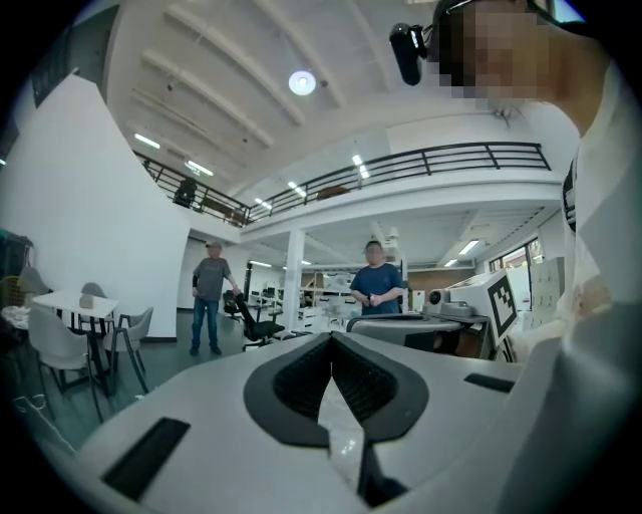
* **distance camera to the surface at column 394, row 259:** 2.31 m
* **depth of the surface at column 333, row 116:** 3.76 m
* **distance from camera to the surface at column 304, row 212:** 3.09 m
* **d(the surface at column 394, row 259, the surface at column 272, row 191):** 6.19 m
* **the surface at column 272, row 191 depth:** 6.35 m
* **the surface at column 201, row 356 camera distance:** 1.60 m
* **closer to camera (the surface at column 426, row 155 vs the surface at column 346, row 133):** the surface at column 426, row 155
